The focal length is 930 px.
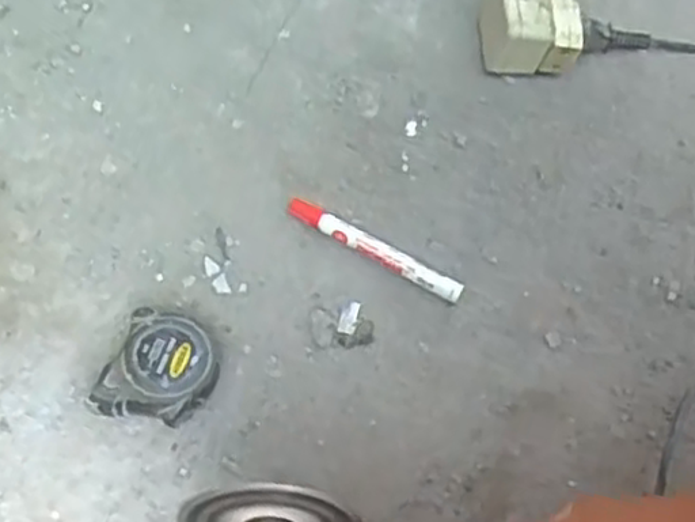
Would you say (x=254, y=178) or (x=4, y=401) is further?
(x=254, y=178)

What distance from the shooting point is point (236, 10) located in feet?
2.647

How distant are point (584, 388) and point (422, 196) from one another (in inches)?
7.56

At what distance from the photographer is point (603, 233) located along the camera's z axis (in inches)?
28.91

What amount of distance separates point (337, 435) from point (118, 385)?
0.510ft

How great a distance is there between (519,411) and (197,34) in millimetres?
413

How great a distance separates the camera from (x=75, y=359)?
0.657 meters

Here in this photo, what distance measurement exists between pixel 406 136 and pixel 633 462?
30.6 cm

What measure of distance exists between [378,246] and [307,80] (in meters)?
0.169

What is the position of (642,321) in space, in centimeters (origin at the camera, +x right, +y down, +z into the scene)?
(22.3, 4.6, 70.7)

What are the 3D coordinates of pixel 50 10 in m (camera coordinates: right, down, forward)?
(-0.261, -0.220, 0.806)

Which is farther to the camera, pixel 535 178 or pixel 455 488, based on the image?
pixel 535 178

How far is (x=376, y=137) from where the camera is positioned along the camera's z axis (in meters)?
0.759

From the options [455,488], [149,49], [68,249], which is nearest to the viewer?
[455,488]

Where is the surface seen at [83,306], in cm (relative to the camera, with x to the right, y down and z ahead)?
(-19.5, 3.4, 67.8)

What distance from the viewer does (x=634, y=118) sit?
2.502 ft

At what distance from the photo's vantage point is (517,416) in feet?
2.201

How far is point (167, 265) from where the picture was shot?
70.4 centimetres

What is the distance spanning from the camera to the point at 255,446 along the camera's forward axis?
0.637 m

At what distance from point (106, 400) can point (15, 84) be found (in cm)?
31.4

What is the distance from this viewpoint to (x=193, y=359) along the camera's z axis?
0.626 m

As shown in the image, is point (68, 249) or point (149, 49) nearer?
point (68, 249)

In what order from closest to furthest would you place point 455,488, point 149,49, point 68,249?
point 455,488 < point 68,249 < point 149,49
